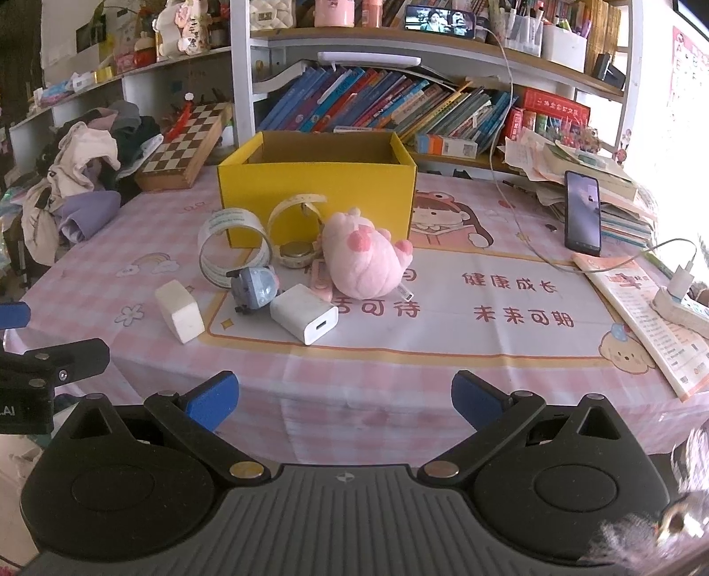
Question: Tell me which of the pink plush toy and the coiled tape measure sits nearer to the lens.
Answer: The pink plush toy

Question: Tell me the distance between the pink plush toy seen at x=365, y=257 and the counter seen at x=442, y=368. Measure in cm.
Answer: 12.5 cm

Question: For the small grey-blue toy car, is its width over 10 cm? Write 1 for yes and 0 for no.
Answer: 0

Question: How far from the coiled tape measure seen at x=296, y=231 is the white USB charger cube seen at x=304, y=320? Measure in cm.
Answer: 16.2 cm

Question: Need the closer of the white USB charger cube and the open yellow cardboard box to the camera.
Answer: The white USB charger cube

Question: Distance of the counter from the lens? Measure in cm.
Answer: 28.6 cm

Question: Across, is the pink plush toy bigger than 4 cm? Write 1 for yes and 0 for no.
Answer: 1

